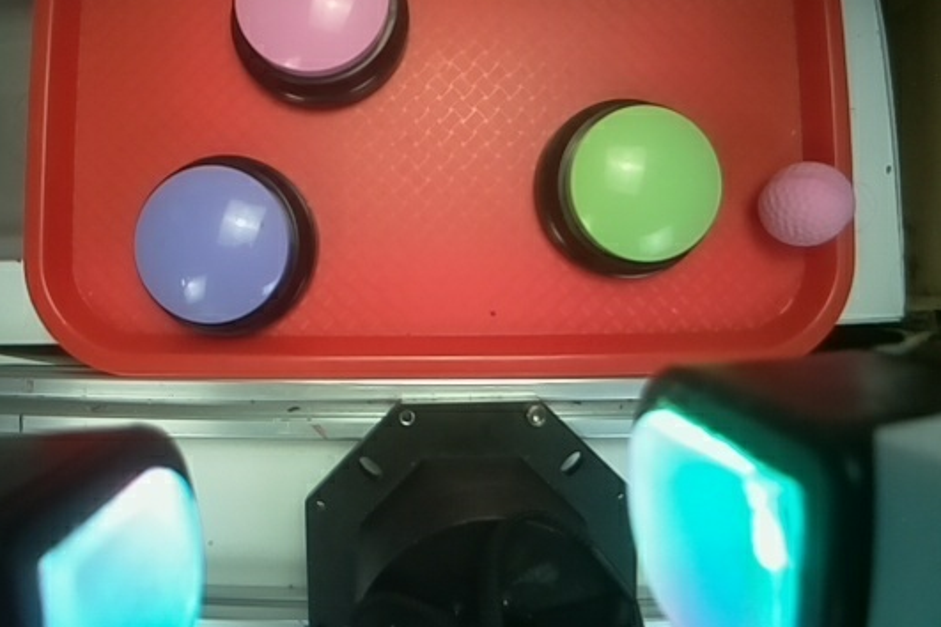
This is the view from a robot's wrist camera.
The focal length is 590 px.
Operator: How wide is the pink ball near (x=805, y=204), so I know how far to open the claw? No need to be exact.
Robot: My estimate is 4 cm.
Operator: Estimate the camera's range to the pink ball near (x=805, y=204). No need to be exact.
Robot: 26 cm or so.
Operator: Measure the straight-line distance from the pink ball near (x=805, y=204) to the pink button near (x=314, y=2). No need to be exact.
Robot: Just about 25 cm.
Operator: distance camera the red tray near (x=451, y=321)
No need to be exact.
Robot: The camera is 30 cm from the red tray near (x=451, y=321).
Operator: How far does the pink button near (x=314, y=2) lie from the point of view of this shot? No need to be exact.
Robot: Its depth is about 27 cm.
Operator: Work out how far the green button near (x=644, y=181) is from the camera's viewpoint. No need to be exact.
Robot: Its depth is about 27 cm.
